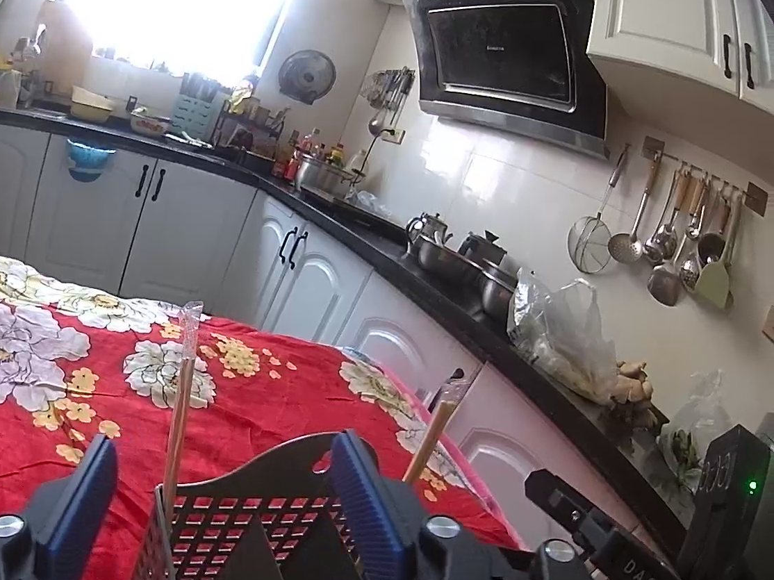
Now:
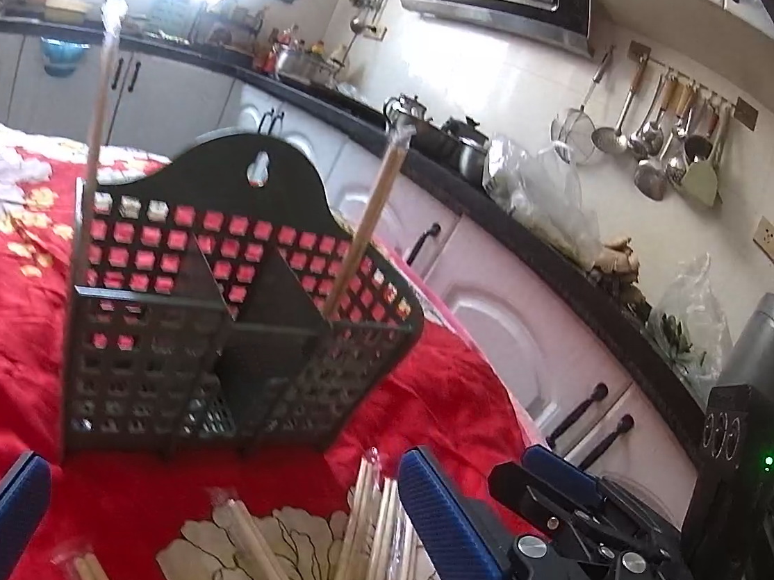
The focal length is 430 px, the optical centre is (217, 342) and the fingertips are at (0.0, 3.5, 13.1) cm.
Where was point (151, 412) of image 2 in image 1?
out of view
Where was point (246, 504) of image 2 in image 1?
out of view
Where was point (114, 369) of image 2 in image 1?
out of view
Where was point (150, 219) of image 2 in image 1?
[221, 508]
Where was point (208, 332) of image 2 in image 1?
out of view
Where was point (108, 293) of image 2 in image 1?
out of view
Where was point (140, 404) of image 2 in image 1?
out of view
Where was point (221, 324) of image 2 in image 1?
out of view
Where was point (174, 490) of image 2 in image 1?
out of view
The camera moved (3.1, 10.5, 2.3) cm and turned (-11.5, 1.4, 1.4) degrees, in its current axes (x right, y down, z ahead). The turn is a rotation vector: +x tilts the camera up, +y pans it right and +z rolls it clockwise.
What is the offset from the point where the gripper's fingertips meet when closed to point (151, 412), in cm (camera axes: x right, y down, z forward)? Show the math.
Match in image 1: out of view, so can't triangulate
Depth by eye: about 20.6 cm
Right of the camera: about -3.2 cm
Down from the camera: about 3.5 cm
Offset = (right, down, depth) - fingertips = (-3.2, 3.5, 20.6) - (0.0, 3.5, 13.1) = (-3.2, 0.0, 7.5) cm
If I closed now, would that point be between the fingertips? no
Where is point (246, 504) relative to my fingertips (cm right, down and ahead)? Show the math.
Match in image 1: out of view, so can't triangulate
Depth by eye: about 22.2 cm
Right of the camera: about 1.6 cm
Down from the camera: about 8.8 cm
Offset = (right, down, depth) - fingertips = (1.6, 8.8, 22.2) - (0.0, 3.5, 13.1) = (1.6, 5.3, 9.1) cm
If I closed now, would that point be between the fingertips? no
